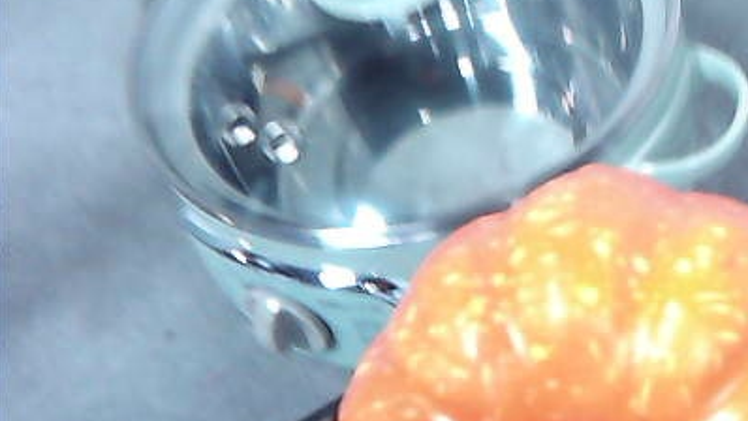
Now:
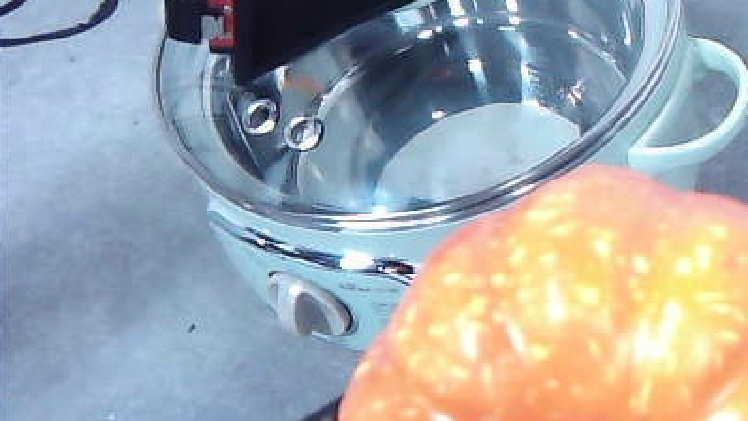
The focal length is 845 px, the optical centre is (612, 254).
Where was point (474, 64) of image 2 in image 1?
[465, 68]
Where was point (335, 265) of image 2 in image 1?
[315, 282]
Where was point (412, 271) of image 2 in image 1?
[395, 287]
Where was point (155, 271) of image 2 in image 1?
[132, 276]
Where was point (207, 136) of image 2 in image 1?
[184, 142]
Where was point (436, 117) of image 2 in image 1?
[425, 123]
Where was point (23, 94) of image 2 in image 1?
[0, 88]
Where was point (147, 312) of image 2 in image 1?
[123, 319]
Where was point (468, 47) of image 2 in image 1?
[459, 51]
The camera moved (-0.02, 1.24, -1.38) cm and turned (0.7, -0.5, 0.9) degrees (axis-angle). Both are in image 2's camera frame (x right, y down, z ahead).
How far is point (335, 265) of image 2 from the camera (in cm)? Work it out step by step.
Same point in image 1: (315, 282)
Lens distortion: small
Corrected for the turn = (315, 282) rotated by (-0.7, 0.5, -0.9) degrees = (324, 297)
Disparity in y = 297 - 265 = 32 px
Pixels from centre = 297 - 254 = 43 px
Depth = (focal length * move down - pixels from centre * move ahead) / disparity = (845 * 1.24 - 43 * (-1.38)) / 32 = (1047.8 - (-59.34)) / 32 = 1107.14 / 32 = 34.6 cm
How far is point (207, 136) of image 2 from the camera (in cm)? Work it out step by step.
Same point in image 1: (184, 142)
Lens distortion: small
Corrected for the turn = (184, 142) rotated by (-0.7, 0.5, -0.9) degrees = (192, 160)
Disparity in y = 160 - 136 = 24 px
Pixels from centre = 160 - 254 = -94 px
Depth = (focal length * move down - pixels from centre * move ahead) / disparity = (845 * 1.24 - (-94) * (-1.38)) / 24 = (1047.8 - 129.72) / 24 = 918.08 / 24 = 38.3 cm
